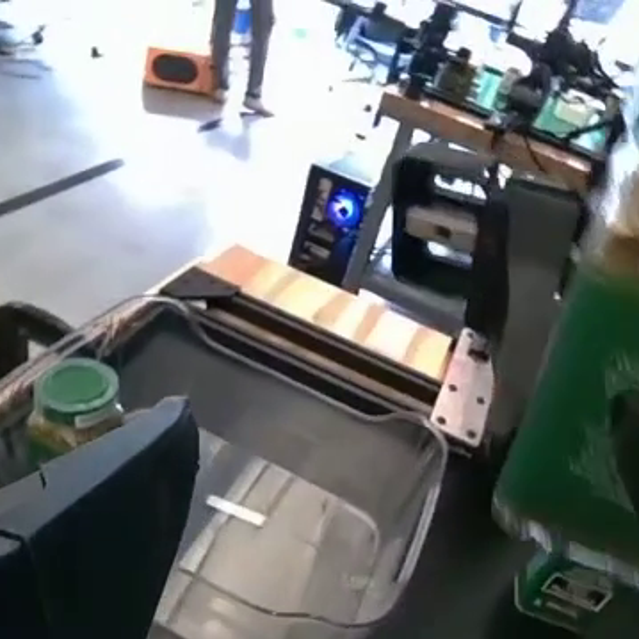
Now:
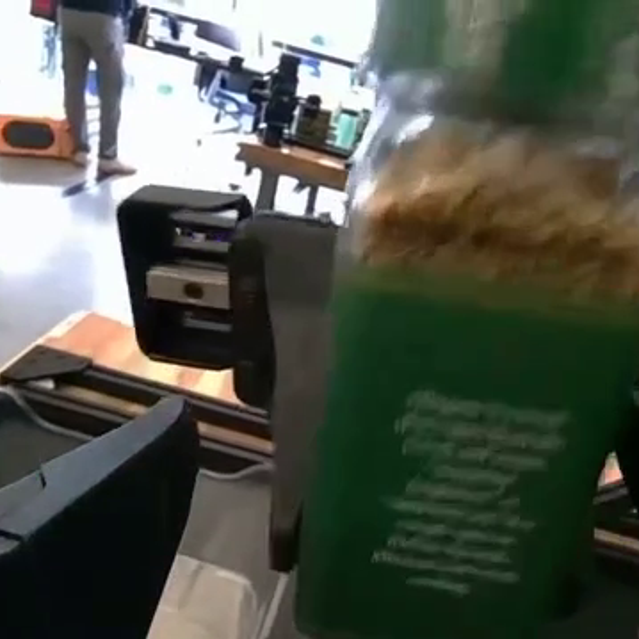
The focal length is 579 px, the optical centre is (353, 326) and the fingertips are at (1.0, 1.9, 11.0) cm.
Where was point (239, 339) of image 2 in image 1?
[476, 277]
